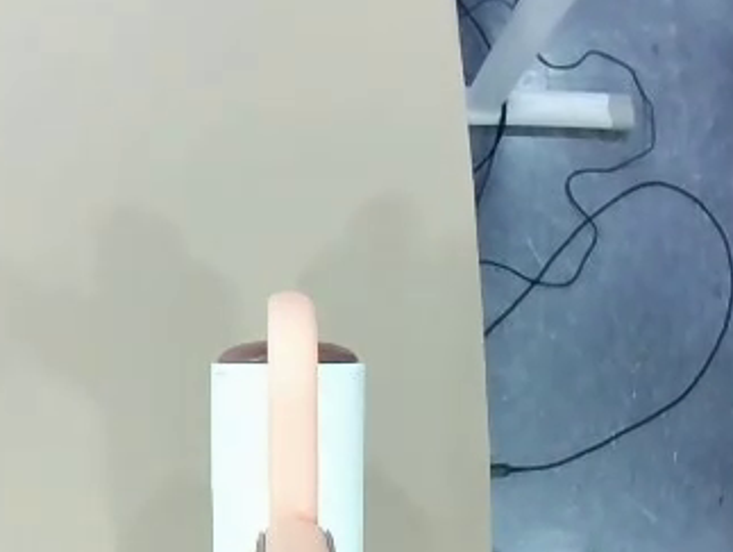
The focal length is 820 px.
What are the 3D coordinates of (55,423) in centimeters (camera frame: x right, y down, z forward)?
(-12.5, 5.7, 31.0)

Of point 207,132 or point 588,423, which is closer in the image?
point 207,132

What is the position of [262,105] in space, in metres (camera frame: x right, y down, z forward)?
(-0.043, -0.072, 0.339)

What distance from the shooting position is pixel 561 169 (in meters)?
1.172

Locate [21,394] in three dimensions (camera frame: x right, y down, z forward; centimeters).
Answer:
(-13.9, 4.5, 31.1)

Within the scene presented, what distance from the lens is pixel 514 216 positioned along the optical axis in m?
1.152

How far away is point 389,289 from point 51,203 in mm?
144

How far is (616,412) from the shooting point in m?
1.120

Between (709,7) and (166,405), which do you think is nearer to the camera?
(166,405)

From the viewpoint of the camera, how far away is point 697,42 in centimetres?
123.8

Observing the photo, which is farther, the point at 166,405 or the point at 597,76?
the point at 597,76

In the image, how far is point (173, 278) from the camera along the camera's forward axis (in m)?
0.324

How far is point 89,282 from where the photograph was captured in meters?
0.321

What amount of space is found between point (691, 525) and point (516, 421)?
31.5 cm

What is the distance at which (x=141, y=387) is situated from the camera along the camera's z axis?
1.036 feet

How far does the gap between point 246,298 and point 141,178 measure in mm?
67

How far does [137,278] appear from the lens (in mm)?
323

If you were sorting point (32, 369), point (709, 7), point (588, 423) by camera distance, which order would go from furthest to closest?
1. point (709, 7)
2. point (588, 423)
3. point (32, 369)

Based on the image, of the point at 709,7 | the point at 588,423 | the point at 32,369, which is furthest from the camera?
the point at 709,7

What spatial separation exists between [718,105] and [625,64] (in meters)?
0.167

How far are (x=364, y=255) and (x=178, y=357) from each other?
85 millimetres

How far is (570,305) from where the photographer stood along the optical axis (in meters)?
1.139
